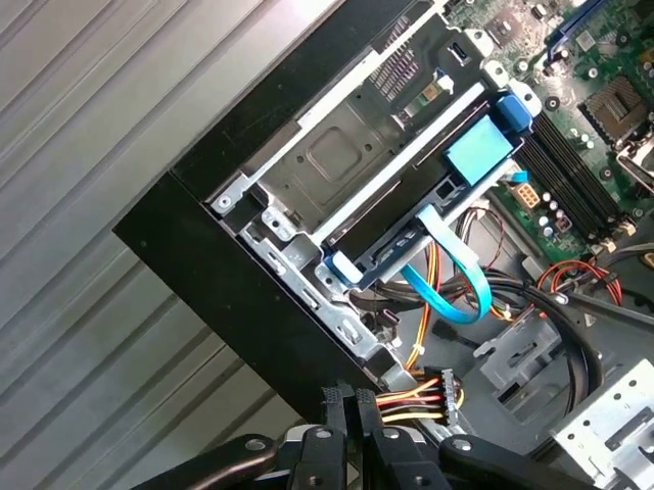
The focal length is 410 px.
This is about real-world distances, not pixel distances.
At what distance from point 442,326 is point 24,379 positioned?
0.374 m

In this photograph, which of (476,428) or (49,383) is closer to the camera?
(476,428)

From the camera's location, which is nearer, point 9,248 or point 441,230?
point 441,230

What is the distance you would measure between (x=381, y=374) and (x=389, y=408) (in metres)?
0.016

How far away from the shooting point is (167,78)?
1.081 feet

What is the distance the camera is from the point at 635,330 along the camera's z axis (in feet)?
0.855

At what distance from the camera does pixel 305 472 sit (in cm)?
8.6

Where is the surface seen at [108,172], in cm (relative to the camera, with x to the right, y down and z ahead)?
(-18.3, -6.6, 33.6)

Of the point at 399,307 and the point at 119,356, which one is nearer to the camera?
the point at 399,307

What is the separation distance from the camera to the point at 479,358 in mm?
363

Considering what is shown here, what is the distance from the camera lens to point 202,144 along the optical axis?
6.50 inches

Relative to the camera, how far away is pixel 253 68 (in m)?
0.332

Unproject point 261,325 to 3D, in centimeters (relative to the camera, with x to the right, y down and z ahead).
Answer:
(-2.9, 3.2, 17.6)

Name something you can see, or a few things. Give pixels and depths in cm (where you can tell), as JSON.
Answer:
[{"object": "drive cage", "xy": [337, 164], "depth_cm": 34.0}, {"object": "power connector", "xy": [438, 392], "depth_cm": 18.2}, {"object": "thin blue cable", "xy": [480, 291]}]

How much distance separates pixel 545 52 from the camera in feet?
1.061

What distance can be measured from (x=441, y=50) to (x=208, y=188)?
136 mm

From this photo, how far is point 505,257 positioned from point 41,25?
0.428 metres

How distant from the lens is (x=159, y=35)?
32.5 cm
